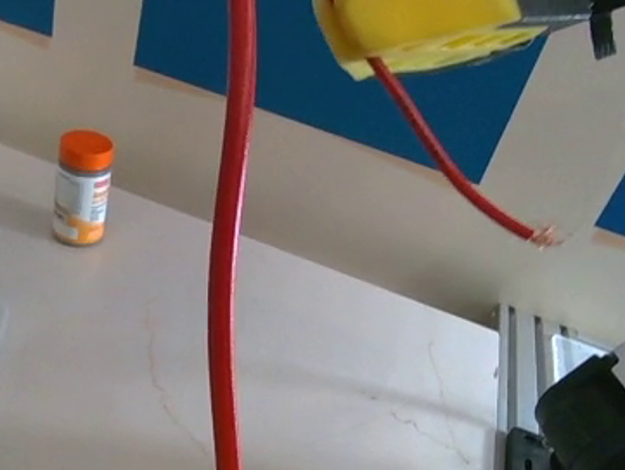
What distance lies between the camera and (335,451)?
21.49 inches

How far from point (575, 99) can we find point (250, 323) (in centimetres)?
38.5

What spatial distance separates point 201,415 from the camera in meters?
0.54

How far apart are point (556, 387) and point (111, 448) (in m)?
0.32

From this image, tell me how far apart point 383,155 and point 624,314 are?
319 millimetres

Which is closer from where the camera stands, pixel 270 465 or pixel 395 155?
pixel 270 465

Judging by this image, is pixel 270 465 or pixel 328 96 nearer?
pixel 270 465

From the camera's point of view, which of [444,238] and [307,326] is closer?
[307,326]

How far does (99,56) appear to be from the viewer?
0.80m

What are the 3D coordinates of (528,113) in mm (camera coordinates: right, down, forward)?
(214, -121, 724)

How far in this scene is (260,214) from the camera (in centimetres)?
84.2

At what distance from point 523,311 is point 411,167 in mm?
215

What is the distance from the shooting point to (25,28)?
0.81 meters

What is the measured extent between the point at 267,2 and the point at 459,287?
1.273ft

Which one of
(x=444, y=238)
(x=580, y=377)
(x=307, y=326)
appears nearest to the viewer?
(x=580, y=377)

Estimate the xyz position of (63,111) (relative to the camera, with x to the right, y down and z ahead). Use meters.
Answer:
(-0.318, -0.157, 0.843)

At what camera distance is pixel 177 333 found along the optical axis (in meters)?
0.61

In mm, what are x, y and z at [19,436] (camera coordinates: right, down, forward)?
(-212, 146, 464)

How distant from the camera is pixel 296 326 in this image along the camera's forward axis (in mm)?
670

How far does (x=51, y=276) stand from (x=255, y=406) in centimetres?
23.5

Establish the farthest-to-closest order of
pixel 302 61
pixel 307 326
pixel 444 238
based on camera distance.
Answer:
1. pixel 444 238
2. pixel 302 61
3. pixel 307 326

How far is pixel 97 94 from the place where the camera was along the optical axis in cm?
82.2

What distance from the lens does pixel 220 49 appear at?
2.512ft
